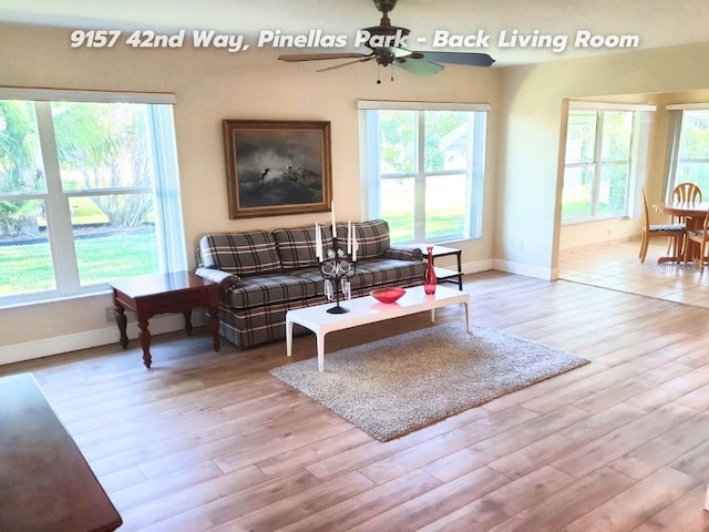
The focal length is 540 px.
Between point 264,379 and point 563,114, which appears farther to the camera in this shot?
point 563,114

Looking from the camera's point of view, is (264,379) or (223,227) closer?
(264,379)

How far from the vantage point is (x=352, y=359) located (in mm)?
3967

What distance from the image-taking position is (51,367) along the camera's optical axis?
3975 mm

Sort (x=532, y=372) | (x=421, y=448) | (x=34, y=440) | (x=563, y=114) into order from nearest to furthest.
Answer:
(x=34, y=440) → (x=421, y=448) → (x=532, y=372) → (x=563, y=114)

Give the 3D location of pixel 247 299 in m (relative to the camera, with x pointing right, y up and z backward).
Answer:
(-0.81, -0.26, -4.14)

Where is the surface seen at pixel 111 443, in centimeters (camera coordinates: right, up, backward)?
(-130, -95, -291)

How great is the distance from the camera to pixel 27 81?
3.83 m

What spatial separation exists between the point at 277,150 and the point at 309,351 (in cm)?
193

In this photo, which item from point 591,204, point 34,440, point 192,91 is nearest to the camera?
point 34,440

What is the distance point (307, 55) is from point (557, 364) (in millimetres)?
2650

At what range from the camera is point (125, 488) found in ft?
8.25

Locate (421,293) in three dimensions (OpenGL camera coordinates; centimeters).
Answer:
(54, -22, -436)

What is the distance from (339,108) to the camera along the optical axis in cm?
532

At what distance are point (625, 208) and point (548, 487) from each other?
7.27 metres

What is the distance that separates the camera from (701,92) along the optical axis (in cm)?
776

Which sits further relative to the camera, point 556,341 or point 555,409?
point 556,341

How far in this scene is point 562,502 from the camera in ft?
7.68

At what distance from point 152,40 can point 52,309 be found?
7.23ft

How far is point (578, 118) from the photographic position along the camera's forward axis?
7555mm

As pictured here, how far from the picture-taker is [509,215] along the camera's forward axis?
662cm

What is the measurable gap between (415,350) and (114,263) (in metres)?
2.56

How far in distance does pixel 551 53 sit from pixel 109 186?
14.0ft
